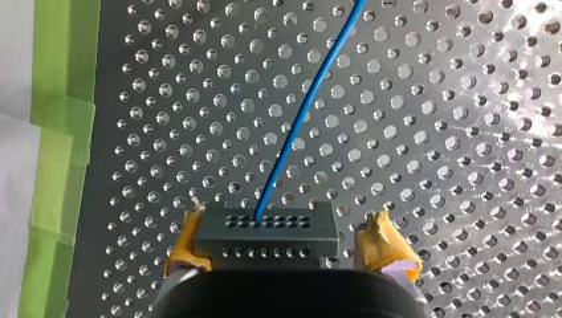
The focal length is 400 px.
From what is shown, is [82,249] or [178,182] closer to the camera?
[178,182]

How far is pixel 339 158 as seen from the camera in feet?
0.909

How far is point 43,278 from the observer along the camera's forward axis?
1.072 ft

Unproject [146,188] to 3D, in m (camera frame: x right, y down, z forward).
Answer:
(-0.102, 0.014, 0.300)

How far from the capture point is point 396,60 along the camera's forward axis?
26.0 centimetres

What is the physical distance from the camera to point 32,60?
0.967 feet

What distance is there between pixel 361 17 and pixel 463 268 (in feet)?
0.604

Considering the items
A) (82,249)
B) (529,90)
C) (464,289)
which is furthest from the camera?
(82,249)

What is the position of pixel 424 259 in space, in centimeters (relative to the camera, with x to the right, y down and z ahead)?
(10.0, 6.3, 28.2)

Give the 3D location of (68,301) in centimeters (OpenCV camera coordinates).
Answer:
(-17.5, 10.7, 32.8)

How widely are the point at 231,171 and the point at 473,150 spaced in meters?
0.166

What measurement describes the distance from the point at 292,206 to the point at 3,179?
232 millimetres

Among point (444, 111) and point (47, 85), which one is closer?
point (444, 111)

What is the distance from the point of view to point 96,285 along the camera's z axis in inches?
12.65

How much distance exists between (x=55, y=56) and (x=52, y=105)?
0.117ft

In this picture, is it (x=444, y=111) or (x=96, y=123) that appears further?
(x=96, y=123)

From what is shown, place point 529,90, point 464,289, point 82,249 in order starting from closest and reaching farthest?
point 529,90 → point 464,289 → point 82,249

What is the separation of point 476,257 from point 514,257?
0.025 meters

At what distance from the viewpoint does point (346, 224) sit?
0.285m

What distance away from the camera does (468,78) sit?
25.7 cm

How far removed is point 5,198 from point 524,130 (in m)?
0.386

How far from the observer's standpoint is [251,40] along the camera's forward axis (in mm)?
271

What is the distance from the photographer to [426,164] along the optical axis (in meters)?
0.270
